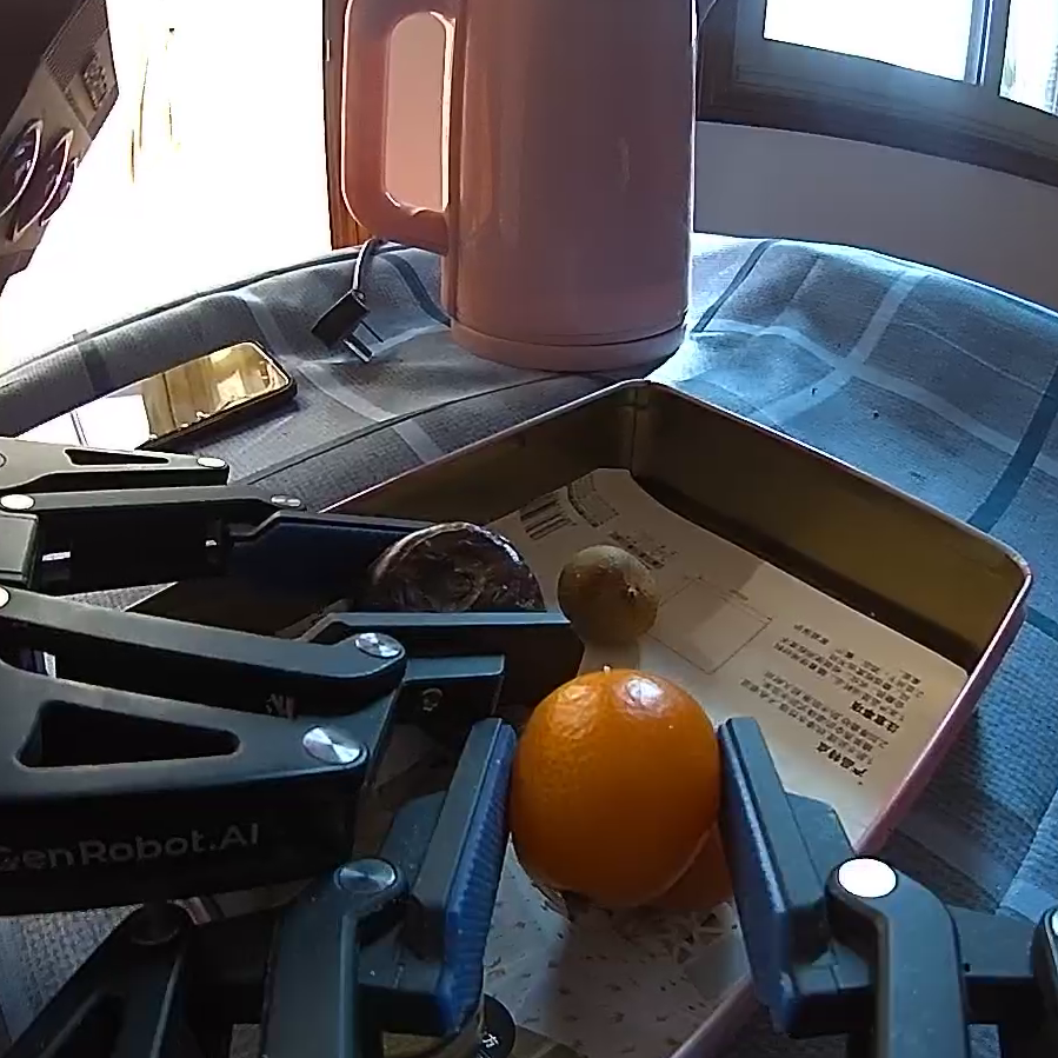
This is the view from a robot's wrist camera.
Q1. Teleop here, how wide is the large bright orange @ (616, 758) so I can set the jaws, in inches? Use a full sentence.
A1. A gripper closing on the large bright orange @ (616, 758) needs an opening of about 1.3 inches.

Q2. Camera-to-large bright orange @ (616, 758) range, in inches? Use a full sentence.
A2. The distance from the camera to the large bright orange @ (616, 758) is 4.1 inches.

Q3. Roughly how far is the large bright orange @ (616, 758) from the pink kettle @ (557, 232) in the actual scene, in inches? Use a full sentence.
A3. distance from the large bright orange @ (616, 758) to the pink kettle @ (557, 232) is roughly 11.8 inches

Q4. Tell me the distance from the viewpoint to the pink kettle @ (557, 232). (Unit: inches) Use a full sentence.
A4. The distance between the lens and the pink kettle @ (557, 232) is 13.2 inches.

